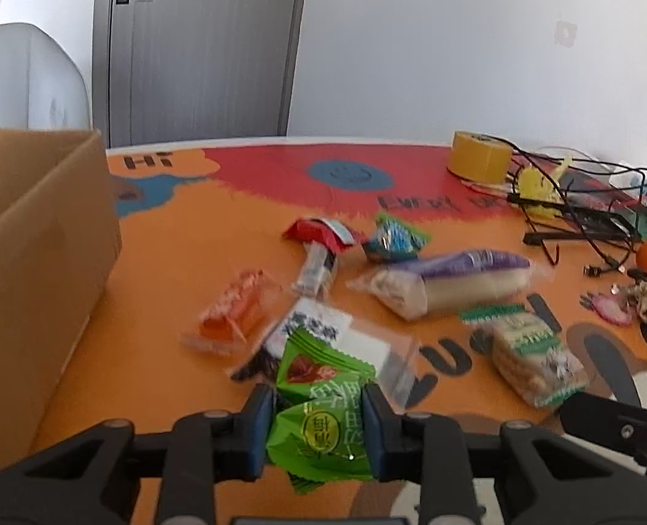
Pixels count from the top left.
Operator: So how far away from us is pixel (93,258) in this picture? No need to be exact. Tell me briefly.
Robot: Around 22 cm.
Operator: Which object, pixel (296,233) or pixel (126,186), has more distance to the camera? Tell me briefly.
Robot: It's pixel (126,186).
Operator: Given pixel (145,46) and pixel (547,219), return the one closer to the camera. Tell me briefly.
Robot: Closer: pixel (547,219)
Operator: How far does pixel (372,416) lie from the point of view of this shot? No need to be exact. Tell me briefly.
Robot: It's 12 cm away.
